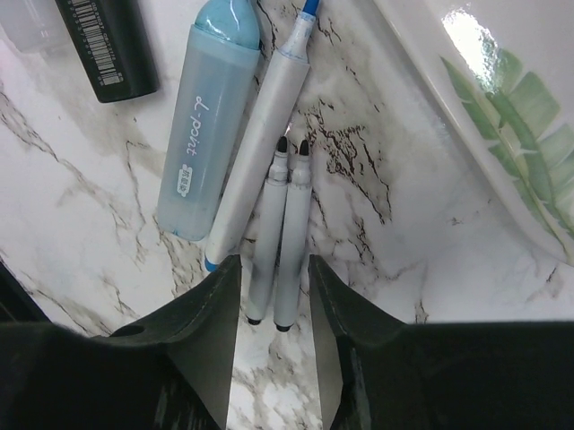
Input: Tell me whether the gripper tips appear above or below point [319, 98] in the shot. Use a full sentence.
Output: In the shot, the gripper tips are below point [319, 98].
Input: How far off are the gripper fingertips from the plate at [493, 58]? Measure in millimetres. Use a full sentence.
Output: The straight-line distance between the gripper tips and the plate at [493, 58] is 104 millimetres.
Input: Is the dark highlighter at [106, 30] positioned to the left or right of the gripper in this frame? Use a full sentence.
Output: From the hand's current position, the dark highlighter at [106, 30] is to the left.
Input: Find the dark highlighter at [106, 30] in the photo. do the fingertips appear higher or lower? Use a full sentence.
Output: In the photo, the fingertips appear lower than the dark highlighter at [106, 30].
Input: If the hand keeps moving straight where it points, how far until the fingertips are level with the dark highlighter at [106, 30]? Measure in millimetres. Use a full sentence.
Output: The remaining forward travel before the fingers are even with the dark highlighter at [106, 30] is 41 millimetres.
